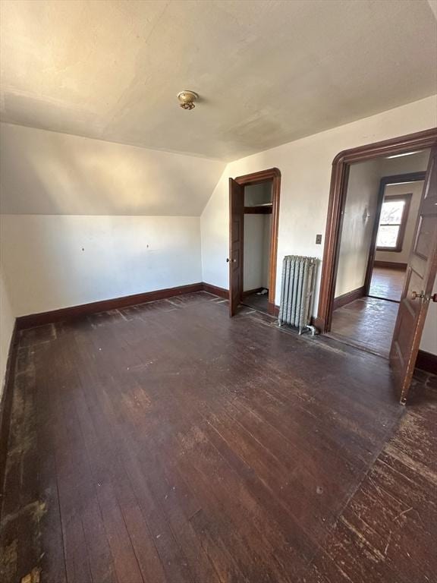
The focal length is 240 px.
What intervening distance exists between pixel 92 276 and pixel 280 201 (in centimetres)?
304

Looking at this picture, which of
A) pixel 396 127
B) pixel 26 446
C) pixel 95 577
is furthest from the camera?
pixel 396 127

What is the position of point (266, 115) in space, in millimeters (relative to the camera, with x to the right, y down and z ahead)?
(441, -1614, 2170)

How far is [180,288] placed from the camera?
4773 mm

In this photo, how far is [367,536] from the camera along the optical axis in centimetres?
108

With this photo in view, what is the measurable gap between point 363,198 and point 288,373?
321cm

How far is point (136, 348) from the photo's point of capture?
9.00 feet

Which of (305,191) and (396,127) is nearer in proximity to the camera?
(396,127)

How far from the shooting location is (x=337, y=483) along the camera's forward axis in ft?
4.25

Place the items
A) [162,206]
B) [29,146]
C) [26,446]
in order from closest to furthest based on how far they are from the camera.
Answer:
[26,446] < [29,146] < [162,206]

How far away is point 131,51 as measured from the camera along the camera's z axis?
1348mm

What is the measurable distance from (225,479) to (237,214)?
3.20 m

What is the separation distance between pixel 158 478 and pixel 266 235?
13.8 feet

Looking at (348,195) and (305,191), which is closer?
(305,191)

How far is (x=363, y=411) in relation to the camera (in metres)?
1.79

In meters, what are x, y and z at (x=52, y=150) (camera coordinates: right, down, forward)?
(-1.84, -1.56, 2.63)

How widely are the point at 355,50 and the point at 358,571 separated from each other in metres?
2.57

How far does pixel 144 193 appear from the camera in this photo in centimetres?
371

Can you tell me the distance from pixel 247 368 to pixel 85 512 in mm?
1542

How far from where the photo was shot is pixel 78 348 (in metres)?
2.76

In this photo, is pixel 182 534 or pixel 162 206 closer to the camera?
pixel 182 534

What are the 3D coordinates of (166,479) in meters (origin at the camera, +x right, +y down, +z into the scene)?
(-0.29, 1.05, 1.33)

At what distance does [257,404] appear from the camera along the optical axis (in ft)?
6.15
